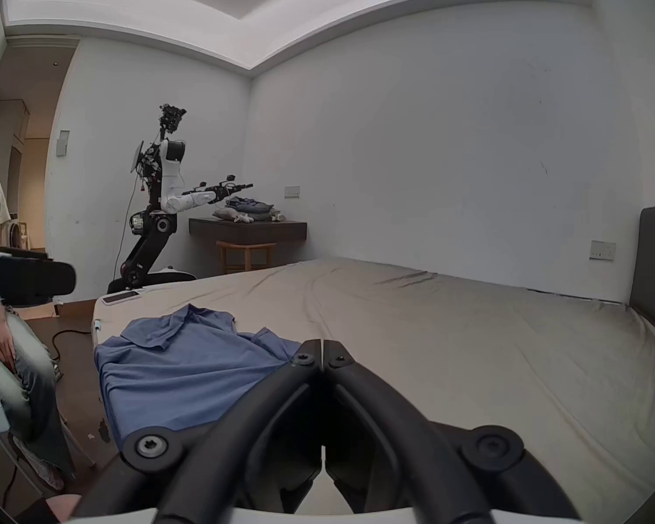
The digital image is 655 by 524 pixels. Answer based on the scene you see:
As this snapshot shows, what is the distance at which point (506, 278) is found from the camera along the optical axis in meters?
1.111

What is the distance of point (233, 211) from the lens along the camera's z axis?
171.6 centimetres

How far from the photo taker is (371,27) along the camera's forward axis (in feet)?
4.210

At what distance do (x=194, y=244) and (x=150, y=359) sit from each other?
1900 millimetres

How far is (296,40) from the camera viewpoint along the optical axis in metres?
1.564

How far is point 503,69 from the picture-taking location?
87.1 cm

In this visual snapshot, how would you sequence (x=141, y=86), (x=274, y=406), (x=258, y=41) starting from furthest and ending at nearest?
(x=258, y=41) > (x=141, y=86) > (x=274, y=406)

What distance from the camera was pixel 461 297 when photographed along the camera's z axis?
3.173 feet

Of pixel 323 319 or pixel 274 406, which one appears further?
pixel 323 319

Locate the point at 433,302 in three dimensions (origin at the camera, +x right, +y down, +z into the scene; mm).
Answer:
(416, 165, 919)

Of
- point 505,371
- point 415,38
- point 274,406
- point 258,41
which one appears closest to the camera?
point 274,406

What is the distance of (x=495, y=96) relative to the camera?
956 mm

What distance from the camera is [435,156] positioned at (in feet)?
4.109

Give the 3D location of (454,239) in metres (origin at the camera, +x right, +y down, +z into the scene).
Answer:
(0.710, -0.113, 1.265)

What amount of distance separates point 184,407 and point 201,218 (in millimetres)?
1907

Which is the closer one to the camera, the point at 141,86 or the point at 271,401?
the point at 271,401

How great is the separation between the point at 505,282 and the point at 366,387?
4.597 feet

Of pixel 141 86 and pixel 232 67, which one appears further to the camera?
pixel 232 67

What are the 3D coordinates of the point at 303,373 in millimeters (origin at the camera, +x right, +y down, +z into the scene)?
(-9, 41, 86)

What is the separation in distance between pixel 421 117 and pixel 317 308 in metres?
1.252

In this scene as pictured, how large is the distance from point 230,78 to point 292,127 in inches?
40.89

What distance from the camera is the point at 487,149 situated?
1065 millimetres

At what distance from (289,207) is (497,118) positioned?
1.645 meters
